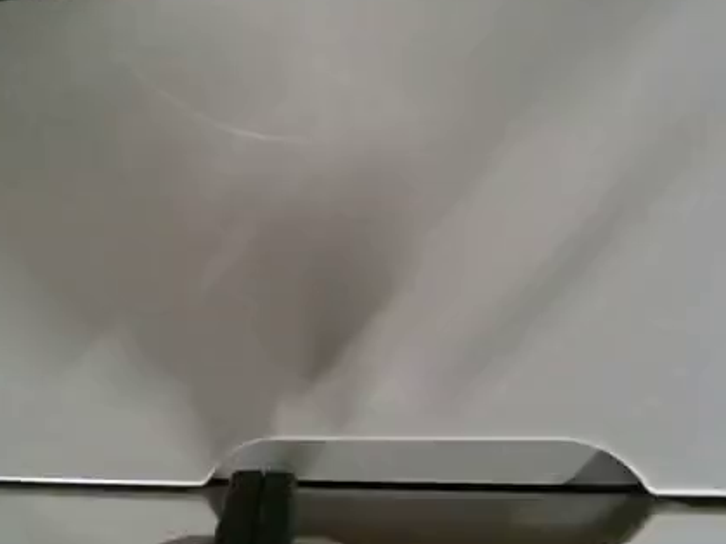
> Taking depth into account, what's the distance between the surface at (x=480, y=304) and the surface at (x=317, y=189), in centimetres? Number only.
5.2
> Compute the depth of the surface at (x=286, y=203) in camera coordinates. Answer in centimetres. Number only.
18.0
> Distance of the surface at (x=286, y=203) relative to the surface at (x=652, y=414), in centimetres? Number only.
10.3
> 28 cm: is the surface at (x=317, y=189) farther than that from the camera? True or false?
false
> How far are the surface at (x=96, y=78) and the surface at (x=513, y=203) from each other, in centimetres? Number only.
12.4
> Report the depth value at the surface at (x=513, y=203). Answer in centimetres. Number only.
17.2
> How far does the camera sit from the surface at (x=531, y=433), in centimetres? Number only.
16.4
